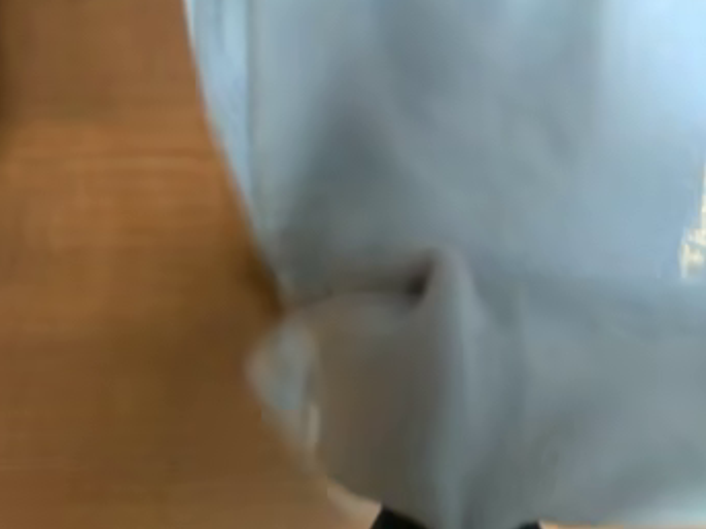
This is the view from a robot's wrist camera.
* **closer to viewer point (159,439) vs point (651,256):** point (651,256)
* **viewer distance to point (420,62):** 20.8 cm
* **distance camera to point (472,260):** 21.4 cm
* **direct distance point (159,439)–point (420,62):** 15.7 cm
